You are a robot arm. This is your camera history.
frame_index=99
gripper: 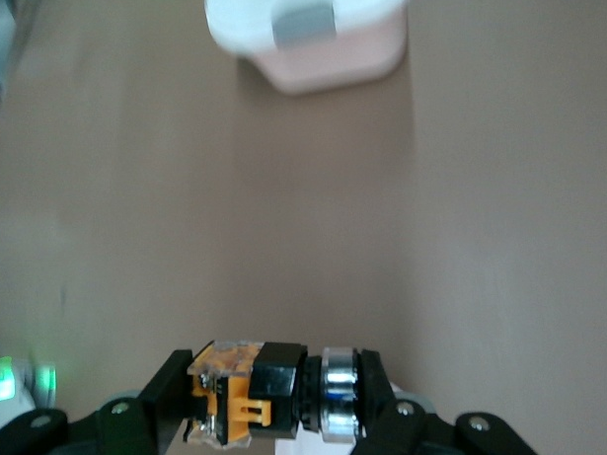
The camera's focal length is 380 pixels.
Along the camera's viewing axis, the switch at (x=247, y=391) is 5 inches out.
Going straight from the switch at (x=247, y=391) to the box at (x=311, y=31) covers 15 inches.
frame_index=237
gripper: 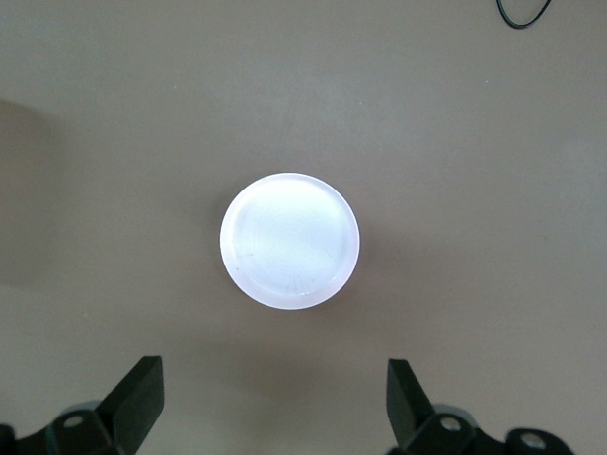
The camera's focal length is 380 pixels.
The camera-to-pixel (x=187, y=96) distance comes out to 20 inches.
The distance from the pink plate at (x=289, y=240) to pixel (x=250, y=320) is 5 inches.
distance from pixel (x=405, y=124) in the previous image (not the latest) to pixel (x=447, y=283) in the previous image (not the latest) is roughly 8 inches
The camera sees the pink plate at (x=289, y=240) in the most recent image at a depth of 21 inches.
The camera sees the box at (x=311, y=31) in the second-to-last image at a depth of 16 inches.
